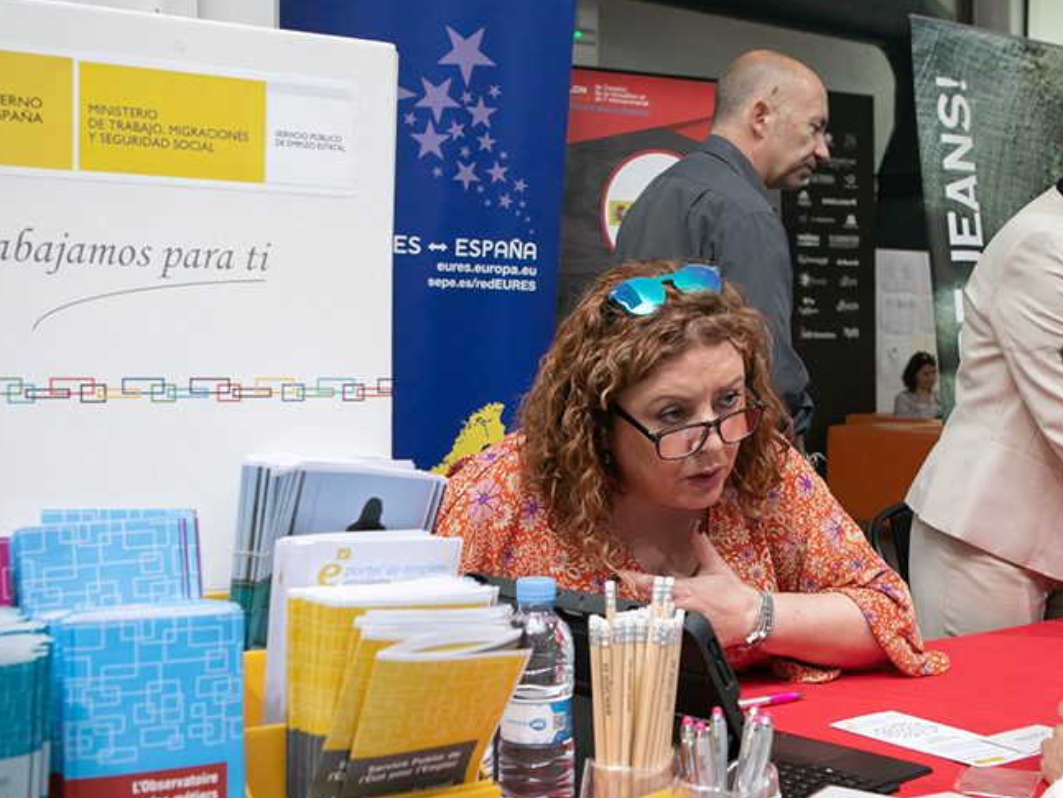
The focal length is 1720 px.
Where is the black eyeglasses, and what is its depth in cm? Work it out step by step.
Location: (698, 433)
Opposite edges: (612, 413), (757, 425)
Apparent size = √((757 − 612)² + (425 − 413)²) = 145 px
Actual size ≈ 15.7 cm
Depth = focal length × actual size / apparent size = 1720 × 15.7 / 145 = 186.2 cm
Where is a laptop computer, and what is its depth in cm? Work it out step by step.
Location: (721, 693)
Opposite edges: (473, 575), (897, 788)
Apparent size = √((897 − 473)² + (788 − 575)²) = 474 px
Actual size ≈ 42.0 cm
Depth = focal length × actual size / apparent size = 1720 × 42.0 / 474 = 152.4 cm
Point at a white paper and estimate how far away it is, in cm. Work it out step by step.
Location: (946, 737)
Opposite edges: (833, 723), (1037, 751)
Apparent size = √((1037 − 833)² + (751 − 723)²) = 206 px
Actual size ≈ 20.5 cm
Depth = focal length × actual size / apparent size = 1720 × 20.5 / 206 = 171.2 cm
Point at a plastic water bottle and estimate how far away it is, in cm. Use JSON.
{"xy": [540, 718], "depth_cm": 141.6}
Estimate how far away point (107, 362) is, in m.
1.339
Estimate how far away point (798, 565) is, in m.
2.114
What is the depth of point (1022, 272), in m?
2.450
